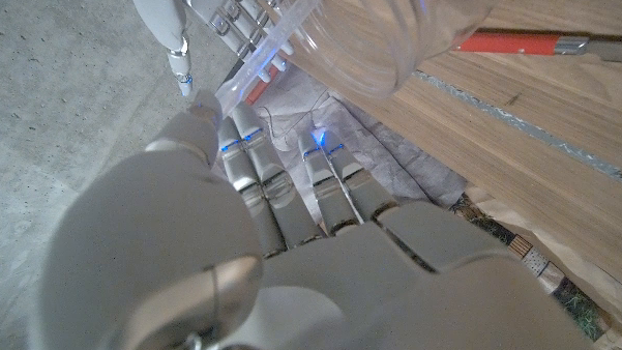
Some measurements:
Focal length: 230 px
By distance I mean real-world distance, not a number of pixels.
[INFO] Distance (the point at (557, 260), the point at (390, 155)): 34.8 centimetres
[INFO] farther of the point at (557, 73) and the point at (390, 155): the point at (390, 155)
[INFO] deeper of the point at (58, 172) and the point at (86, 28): the point at (58, 172)
